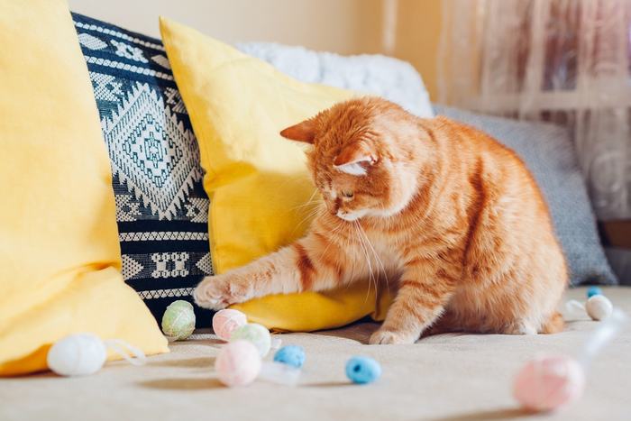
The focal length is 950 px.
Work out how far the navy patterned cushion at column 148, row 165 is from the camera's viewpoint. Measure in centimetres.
The navy patterned cushion at column 148, row 165 has a depth from the camera of 109.4 centimetres.
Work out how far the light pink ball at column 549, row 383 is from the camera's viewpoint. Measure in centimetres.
The light pink ball at column 549, row 383 has a depth from the camera of 81.1 centimetres.
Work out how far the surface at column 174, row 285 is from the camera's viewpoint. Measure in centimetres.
The surface at column 174, row 285 has a depth from the camera of 109.0 centimetres.
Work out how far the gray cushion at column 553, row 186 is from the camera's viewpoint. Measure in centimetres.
The gray cushion at column 553, row 186 has a depth from the camera of 156.0 centimetres.
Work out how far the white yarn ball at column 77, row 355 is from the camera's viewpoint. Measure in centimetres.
The white yarn ball at column 77, row 355 has a depth from the camera of 88.0 centimetres.
